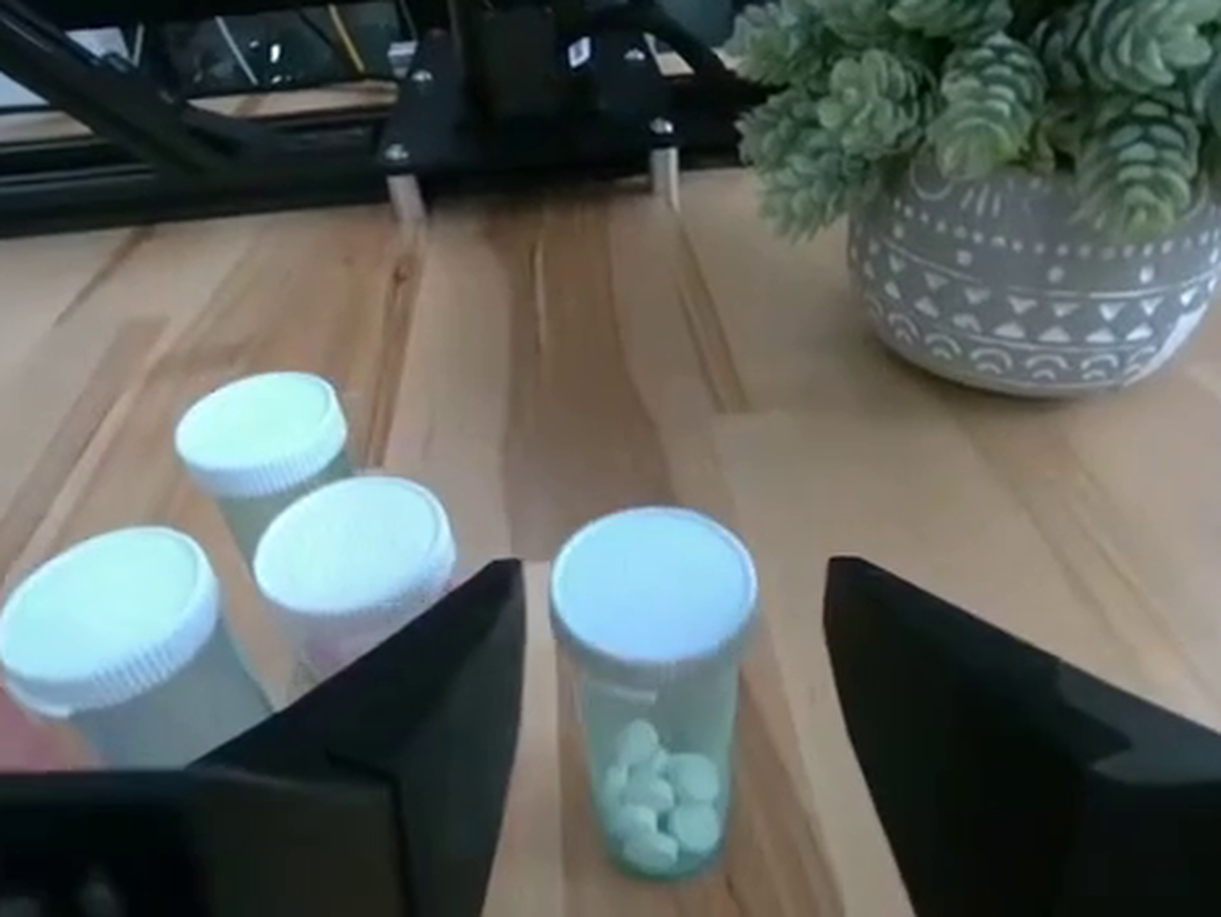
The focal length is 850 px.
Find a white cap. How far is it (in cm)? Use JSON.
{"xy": [263, 430], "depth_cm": 13.9}
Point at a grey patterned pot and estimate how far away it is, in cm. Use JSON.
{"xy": [1038, 310], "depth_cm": 19.5}
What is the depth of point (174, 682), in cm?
11.0
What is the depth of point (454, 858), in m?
0.072
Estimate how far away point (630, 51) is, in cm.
40.9
